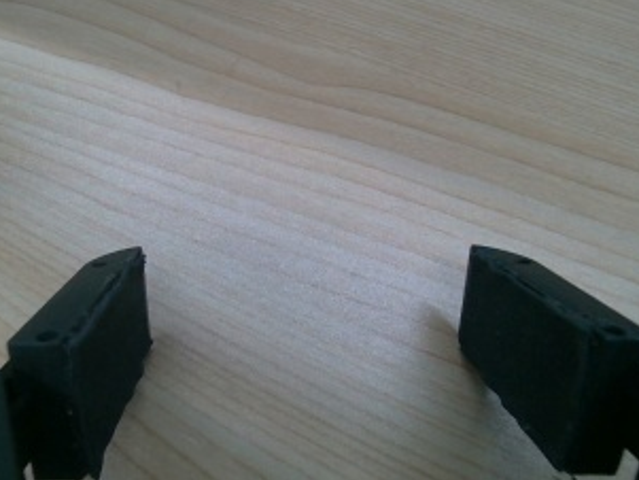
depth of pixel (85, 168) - 5 inches.
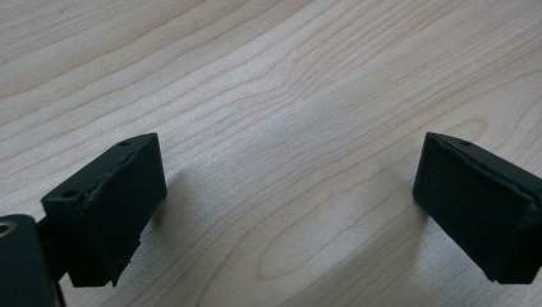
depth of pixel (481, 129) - 4 inches.
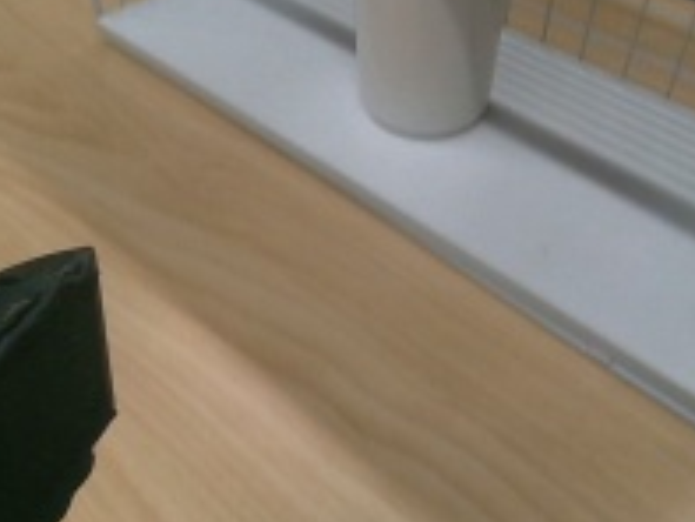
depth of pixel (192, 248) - 14 inches.
